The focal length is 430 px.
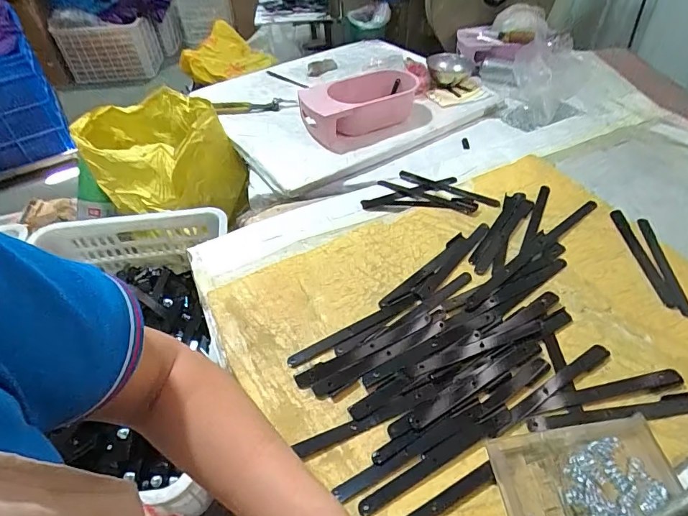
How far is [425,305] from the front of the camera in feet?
2.221

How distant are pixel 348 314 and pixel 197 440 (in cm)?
37.2

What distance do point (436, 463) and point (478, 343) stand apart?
18.2 centimetres

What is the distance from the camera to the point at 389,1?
55.88 inches

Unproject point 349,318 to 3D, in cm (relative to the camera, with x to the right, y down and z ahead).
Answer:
(0.9, 9.4, 66.4)

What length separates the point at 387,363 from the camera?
1.992 ft

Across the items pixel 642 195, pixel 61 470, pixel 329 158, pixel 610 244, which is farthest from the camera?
pixel 329 158

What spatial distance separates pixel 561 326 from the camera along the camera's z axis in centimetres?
64.2

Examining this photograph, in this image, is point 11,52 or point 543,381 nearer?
point 543,381

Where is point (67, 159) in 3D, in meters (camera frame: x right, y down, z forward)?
(-1.569, -0.561, 2.437)

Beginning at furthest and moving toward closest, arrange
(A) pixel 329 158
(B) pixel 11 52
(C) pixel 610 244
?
(B) pixel 11 52 > (A) pixel 329 158 > (C) pixel 610 244

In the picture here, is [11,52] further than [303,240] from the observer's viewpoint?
Yes

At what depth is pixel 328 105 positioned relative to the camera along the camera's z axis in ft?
3.206

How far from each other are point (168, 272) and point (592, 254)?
901 mm

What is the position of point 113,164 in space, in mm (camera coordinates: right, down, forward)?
(-589, -240, 1100)

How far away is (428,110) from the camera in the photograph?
112.5 centimetres

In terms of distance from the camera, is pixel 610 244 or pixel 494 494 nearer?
pixel 494 494

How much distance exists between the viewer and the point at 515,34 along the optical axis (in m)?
1.257

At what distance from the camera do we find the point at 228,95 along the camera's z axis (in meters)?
1.342

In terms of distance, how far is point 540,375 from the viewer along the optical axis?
586 mm

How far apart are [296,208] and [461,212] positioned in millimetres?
324

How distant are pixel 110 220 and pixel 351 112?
60.4 centimetres

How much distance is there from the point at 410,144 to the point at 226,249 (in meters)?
0.522
